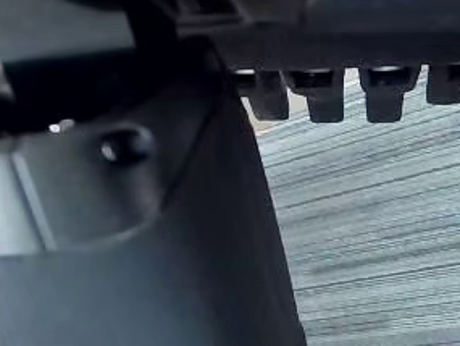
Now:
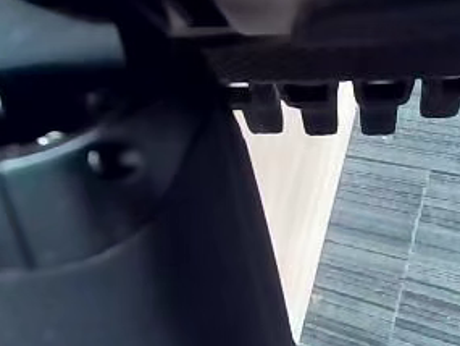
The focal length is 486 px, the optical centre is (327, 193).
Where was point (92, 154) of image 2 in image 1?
on the gripper
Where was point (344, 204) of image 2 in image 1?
hidden
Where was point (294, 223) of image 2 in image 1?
out of view
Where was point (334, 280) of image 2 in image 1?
out of view
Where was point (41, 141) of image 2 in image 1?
on the gripper
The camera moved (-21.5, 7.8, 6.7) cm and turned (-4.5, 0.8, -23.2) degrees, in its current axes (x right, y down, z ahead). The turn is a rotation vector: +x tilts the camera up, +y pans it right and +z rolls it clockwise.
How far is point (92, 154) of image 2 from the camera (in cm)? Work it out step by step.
Same point in image 1: it moves with the camera, so can't triangulate
Depth by eye: about 4.8 cm
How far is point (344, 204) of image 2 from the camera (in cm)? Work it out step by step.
Same point in image 1: hidden, so can't triangulate
Depth by eye: about 63.3 cm
